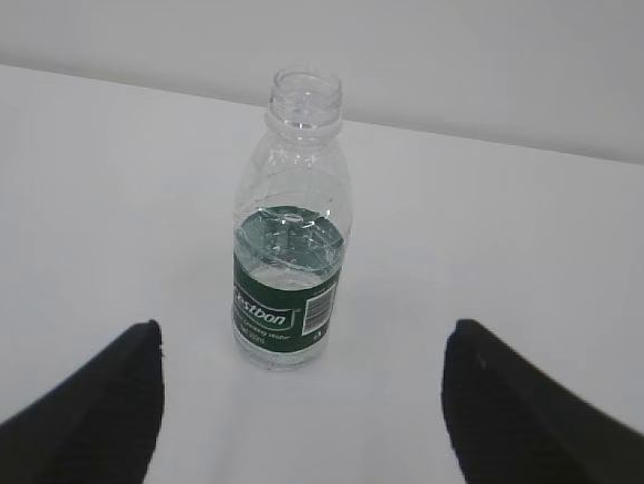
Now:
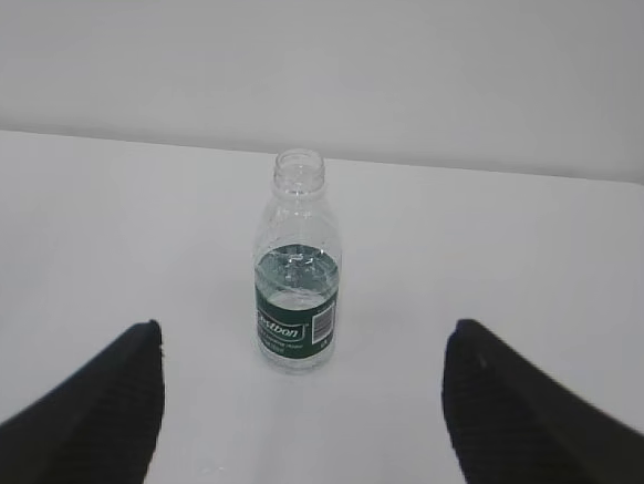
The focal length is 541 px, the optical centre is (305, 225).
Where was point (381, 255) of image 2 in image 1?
[387, 231]
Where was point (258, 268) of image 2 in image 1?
[239, 232]
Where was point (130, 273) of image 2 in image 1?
[80, 232]
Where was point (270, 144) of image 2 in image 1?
[262, 97]
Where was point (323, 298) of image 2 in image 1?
[320, 278]
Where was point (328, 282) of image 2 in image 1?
[327, 259]
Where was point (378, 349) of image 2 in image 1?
[382, 345]
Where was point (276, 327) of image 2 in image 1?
[257, 310]
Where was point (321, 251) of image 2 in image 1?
[324, 216]
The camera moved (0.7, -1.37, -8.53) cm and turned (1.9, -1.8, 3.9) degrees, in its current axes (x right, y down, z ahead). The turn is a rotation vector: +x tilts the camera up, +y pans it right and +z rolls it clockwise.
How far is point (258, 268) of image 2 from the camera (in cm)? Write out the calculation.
Same point in image 1: (239, 232)
Lens distortion: small
Corrected for the turn = (239, 232) rotated by (-1.9, 1.8, -3.9) degrees = (257, 254)
Shift in y = 254 - 268 = -14 px
Pixels from centre = 254 - 225 = 29 px
Depth = (focal length · move down - pixels from centre · move ahead) / shift = (541 · (-1.37) - 29 · (-8.53)) / (-14) = (-741.17 - (-247.37)) / (-14) = -493.8 / (-14) = 35.3 cm
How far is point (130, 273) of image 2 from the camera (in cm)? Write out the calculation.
Same point in image 1: (80, 232)
Lens distortion: small
Corrected for the turn = (80, 232) rotated by (-1.9, 1.8, -3.9) degrees = (101, 264)
Shift in x = 101 - 130 = -29 px
Pixels from centre = 101 - 305 = -204 px
Depth = (focal length · move right - pixels from centre · move ahead) / shift = (541 · 0.7 - (-204) · (-8.53)) / (-29) = (378.7 - 1740.12) / (-29) = -1361.42 / (-29) = 46.9 cm
